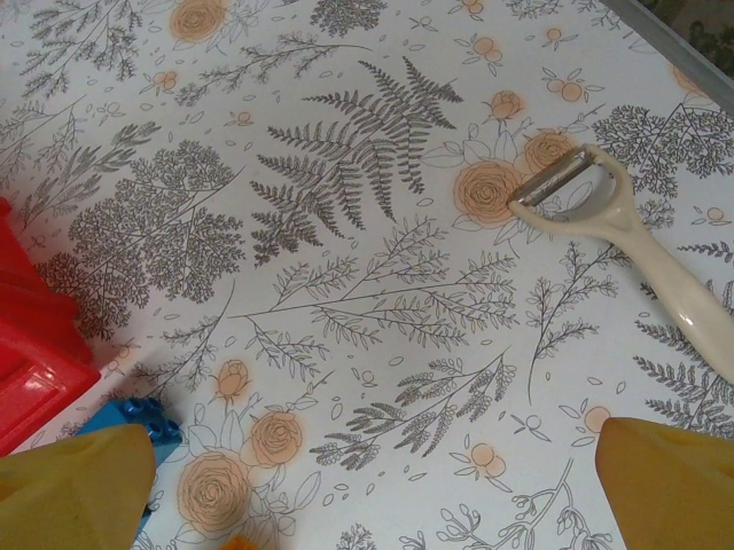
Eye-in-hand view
Input: The peeler located at (596, 207) — how far ahead of the fingertips along the approach axis? I need it in m. A rough figure will do. Number only.
Output: 0.16
Input: The gripper should point straight at the peeler located at (596, 207). How far must it move in each in-plane direction? I need it in m. A rough figure will do.
Output: right 0.12, then up 0.00
